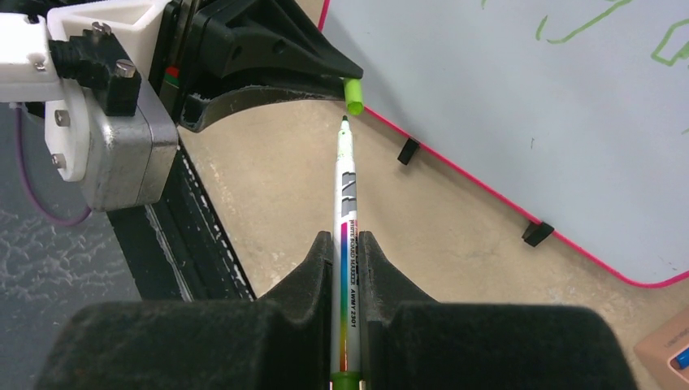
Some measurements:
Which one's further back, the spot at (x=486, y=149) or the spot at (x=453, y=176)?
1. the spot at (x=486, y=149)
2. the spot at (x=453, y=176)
2. the spot at (x=453, y=176)
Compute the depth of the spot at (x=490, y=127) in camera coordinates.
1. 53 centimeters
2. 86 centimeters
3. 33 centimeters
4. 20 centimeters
3. 33 centimeters
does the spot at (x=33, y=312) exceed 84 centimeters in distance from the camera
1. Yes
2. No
2. No
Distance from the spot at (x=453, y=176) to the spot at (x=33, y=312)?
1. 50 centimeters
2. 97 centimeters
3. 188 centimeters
1. 50 centimeters
